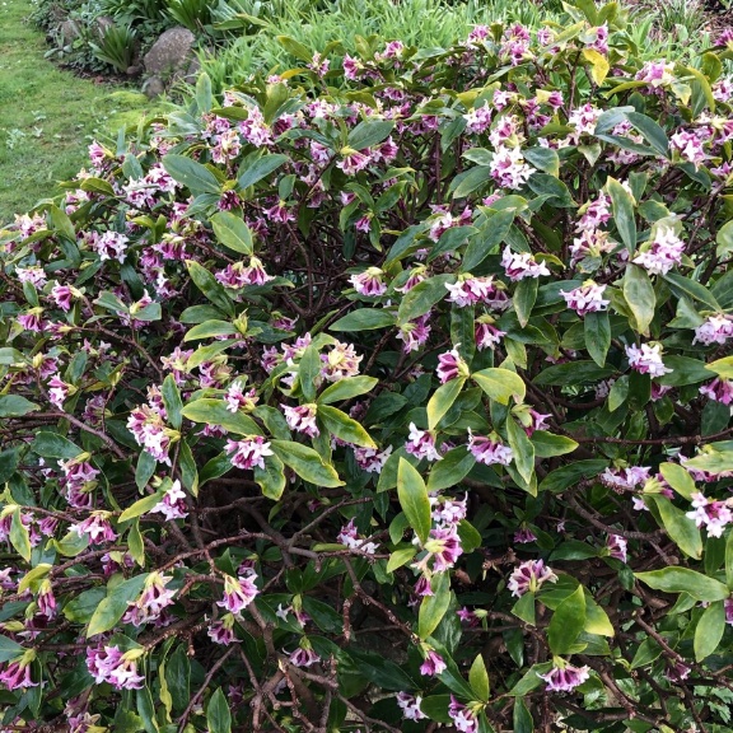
(1) Along the viewing direction, how far away is point [60, 271]?
Solution: approximately 1360 mm
(2) Give the depth of the glossy leaf at [414, 499] relative to the camera.
Solution: approximately 967 mm
(3) How much larger is the depth of point [41, 383] than that of the pink and white flower at [565, 677]?
Solution: approximately 208 mm
